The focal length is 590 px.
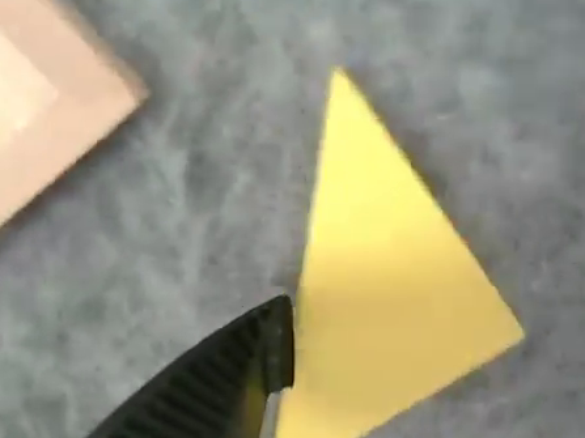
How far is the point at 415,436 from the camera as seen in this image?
15.6cm

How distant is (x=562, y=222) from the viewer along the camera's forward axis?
0.454 ft

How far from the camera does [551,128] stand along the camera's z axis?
13.0 cm

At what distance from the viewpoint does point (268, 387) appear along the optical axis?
11.5cm

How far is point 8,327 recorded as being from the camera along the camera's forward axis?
13.4 centimetres

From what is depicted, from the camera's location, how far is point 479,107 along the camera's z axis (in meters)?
0.127

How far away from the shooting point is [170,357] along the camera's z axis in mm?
141

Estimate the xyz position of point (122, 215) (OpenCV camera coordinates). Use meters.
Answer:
(-0.036, -0.001, 0.128)

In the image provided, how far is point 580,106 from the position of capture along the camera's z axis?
0.422ft

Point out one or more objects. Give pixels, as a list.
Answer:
- yellow triangle [386,294]

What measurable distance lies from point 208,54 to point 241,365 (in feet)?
0.198

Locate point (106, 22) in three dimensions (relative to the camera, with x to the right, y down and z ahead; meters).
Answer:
(-0.035, -0.037, 0.115)

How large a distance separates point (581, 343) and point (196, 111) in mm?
112

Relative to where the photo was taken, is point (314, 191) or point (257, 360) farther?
point (314, 191)

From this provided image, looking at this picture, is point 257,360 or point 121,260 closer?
point 257,360

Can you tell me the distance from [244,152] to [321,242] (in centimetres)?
2.5
